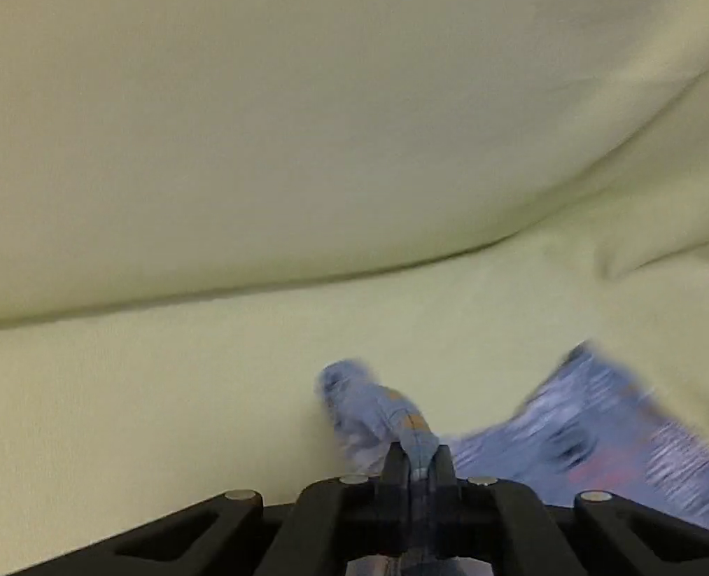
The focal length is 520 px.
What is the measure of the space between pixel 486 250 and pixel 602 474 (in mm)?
247

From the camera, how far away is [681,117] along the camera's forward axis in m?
0.372

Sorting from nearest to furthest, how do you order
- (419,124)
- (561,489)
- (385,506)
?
(385,506) → (561,489) → (419,124)

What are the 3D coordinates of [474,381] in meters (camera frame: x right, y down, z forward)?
(0.081, 0.064, 0.346)

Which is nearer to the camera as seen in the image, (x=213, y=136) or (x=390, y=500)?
(x=390, y=500)

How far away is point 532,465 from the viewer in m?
0.274

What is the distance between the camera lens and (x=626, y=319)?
422 mm

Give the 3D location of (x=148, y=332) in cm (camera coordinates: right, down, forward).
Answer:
(-14.5, 2.8, 34.3)

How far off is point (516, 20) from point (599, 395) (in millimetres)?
257

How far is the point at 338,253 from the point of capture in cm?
38.4

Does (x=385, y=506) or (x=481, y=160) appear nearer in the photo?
(x=385, y=506)

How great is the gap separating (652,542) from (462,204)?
333mm

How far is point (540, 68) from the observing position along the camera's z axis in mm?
315

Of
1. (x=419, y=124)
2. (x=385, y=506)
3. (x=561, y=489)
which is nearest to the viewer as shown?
(x=385, y=506)

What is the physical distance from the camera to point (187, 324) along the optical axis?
0.353 metres

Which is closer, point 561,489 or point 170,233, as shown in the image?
point 561,489

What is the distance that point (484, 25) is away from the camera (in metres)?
0.289

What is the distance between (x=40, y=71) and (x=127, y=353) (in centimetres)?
19.1

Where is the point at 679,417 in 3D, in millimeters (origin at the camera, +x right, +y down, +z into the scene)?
(251, 97, 338)

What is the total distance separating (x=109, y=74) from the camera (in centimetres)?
26.1

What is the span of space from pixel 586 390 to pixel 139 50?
35.5 centimetres

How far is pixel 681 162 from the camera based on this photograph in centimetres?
40.8

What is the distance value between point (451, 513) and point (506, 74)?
29.7 centimetres
